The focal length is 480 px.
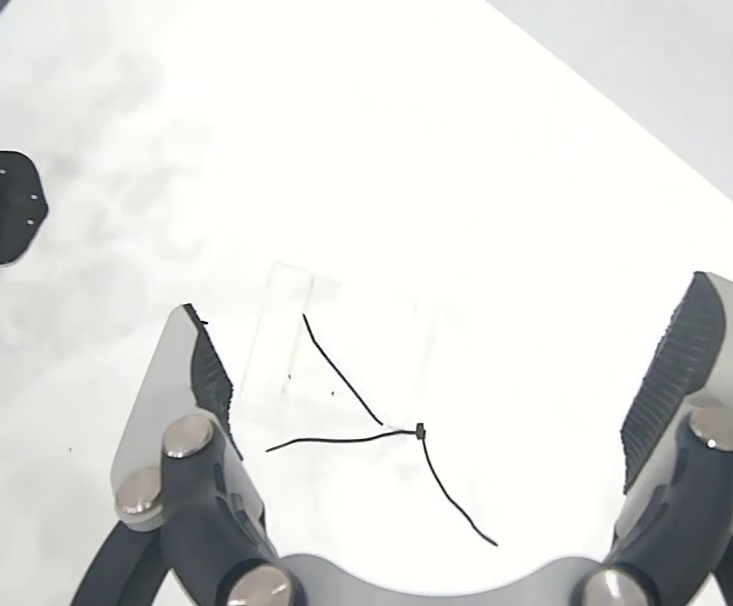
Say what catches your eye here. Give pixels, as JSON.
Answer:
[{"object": "faint clear sheet", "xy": [287, 286]}, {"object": "zip tie", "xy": [421, 433]}]

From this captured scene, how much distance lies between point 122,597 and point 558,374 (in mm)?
227

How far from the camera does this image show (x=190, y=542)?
0.076 meters

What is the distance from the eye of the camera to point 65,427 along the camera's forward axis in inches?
15.94

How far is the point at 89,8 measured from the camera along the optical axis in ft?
1.346

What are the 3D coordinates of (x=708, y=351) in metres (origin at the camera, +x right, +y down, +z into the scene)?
(0.058, 0.010, 0.075)

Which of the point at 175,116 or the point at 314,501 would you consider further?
the point at 175,116

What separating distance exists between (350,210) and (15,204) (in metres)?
0.169

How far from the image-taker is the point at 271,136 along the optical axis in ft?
1.121

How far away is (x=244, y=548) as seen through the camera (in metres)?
0.072

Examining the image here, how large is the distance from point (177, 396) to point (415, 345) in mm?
211

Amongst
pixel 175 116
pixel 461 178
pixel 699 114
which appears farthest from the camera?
pixel 699 114

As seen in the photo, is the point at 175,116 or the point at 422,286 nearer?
the point at 422,286

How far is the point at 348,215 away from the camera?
0.318 m

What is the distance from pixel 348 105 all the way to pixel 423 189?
0.264ft

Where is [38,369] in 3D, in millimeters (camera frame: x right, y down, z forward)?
(-248, 50, 418)

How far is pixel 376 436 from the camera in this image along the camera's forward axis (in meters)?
0.304

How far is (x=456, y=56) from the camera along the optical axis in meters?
0.289
